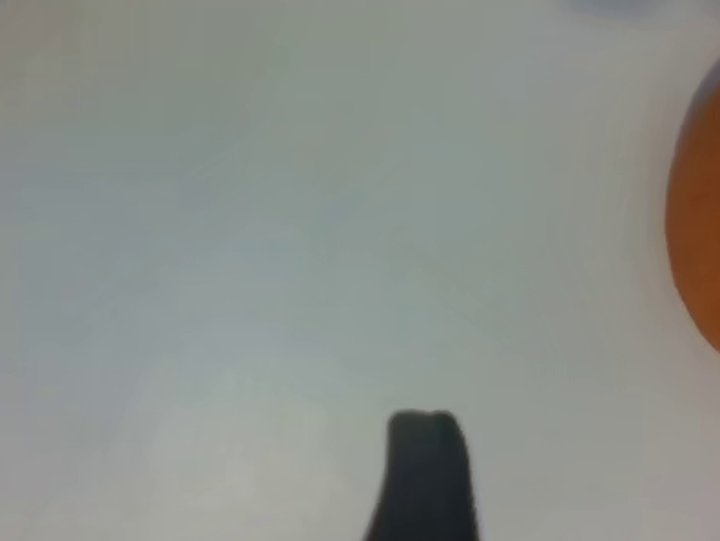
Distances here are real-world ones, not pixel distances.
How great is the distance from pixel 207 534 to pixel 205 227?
83 mm

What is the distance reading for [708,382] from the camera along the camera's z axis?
240 millimetres

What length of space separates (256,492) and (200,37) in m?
0.118

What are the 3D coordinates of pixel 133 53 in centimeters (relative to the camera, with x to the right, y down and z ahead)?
(-5.4, -5.2, 21.8)

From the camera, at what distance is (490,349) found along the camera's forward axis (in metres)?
0.240

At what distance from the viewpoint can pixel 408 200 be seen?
0.231m

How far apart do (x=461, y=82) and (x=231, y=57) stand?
0.056m

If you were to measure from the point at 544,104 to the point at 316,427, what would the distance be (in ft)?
0.328

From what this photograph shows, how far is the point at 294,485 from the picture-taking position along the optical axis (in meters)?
0.248

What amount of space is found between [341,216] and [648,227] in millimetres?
74

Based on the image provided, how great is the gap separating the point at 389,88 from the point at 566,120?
0.142 ft

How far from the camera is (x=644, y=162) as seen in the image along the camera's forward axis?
22.8 cm

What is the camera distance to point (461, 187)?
230 millimetres

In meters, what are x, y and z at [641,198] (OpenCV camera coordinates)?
(0.068, -0.018, 0.230)

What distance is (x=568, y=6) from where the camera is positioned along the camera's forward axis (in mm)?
219

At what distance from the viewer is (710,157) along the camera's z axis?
0.698 ft

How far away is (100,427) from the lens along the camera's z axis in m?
0.244

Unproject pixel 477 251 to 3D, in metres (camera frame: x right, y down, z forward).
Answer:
(0.029, -0.005, 0.234)
